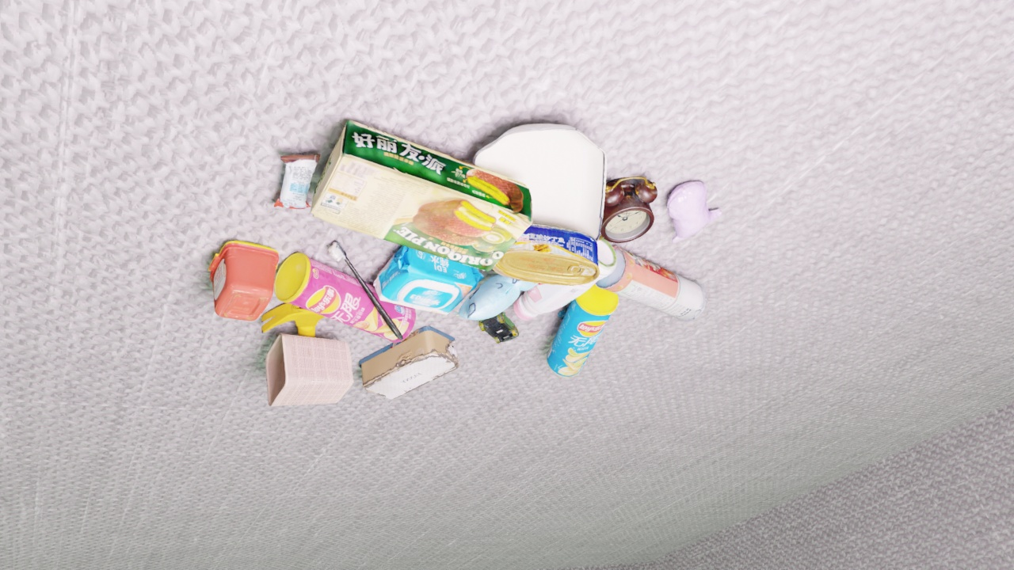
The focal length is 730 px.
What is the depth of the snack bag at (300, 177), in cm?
86.1
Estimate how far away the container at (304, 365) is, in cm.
113.0
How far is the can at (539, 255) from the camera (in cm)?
97.9
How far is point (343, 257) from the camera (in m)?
1.017
